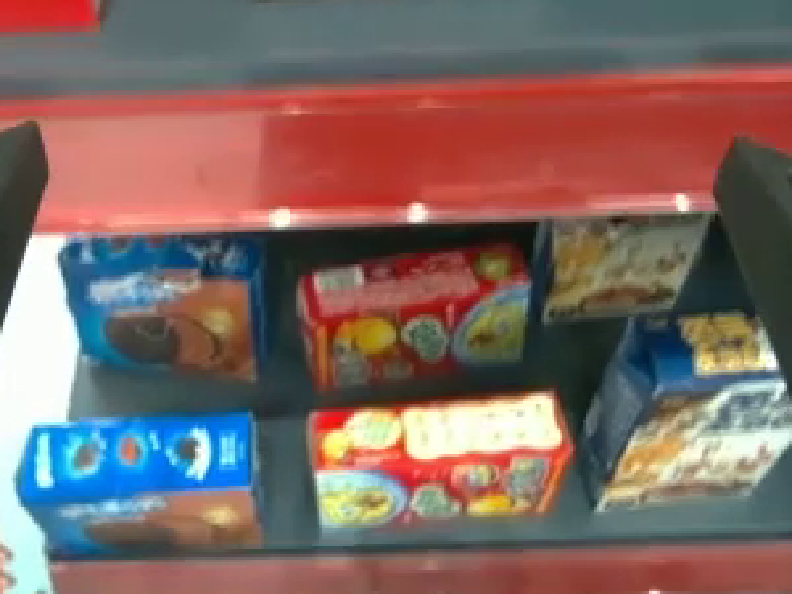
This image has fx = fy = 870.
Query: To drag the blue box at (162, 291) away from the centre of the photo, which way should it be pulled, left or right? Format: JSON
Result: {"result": "left"}
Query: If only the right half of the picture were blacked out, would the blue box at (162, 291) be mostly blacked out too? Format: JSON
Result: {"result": "no"}
